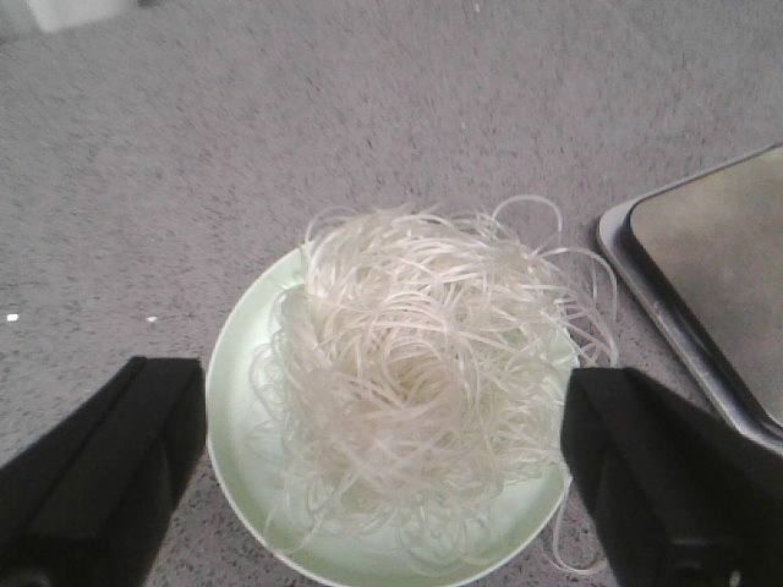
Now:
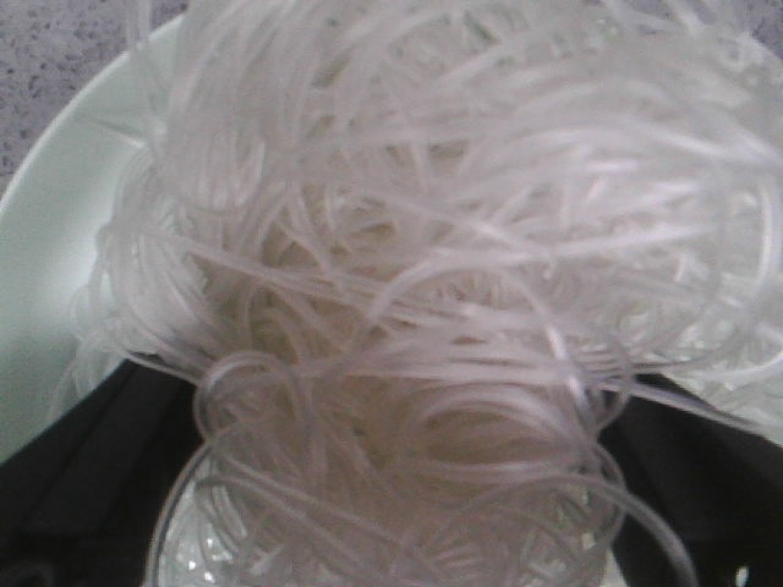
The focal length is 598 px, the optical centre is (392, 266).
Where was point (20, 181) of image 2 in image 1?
[250, 297]
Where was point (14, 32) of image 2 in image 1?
[244, 250]
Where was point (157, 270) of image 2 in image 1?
[302, 319]
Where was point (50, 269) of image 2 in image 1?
[253, 334]
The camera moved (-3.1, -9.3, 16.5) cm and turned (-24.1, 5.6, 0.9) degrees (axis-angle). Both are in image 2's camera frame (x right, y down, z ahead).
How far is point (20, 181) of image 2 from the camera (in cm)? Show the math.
Match in image 1: (250, 297)
Lens distortion: small
Without the rotation = (250, 297) rotated by (24.1, -5.6, -0.9) degrees = (172, 35)
Parallax in x = 172 - 20 = 152 px
Pixels from centre = 172 - 392 = -220 px
Depth = (focal length × move right - pixels from centre × move ahead) / parallax = (598 × (-3.1) - (-220) × 16.5) / 152 = (-1853.8 - (-3630)) / 152 = 1776.2 / 152 = 11.7 cm
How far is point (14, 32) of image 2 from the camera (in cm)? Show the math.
Match in image 1: (244, 250)
Lens distortion: small
Without the rotation = (244, 250) rotated by (24.1, -5.6, -0.9) degrees = (157, -23)
Parallax in x = 157 - 14 = 143 px
Pixels from centre = 157 - 392 = -235 px
Depth = (focal length × move right - pixels from centre × move ahead) / parallax = (598 × (-3.1) - (-235) × 16.5) / 143 = (-1853.8 - (-3877.5)) / 143 = 2023.7 / 143 = 14.2 cm
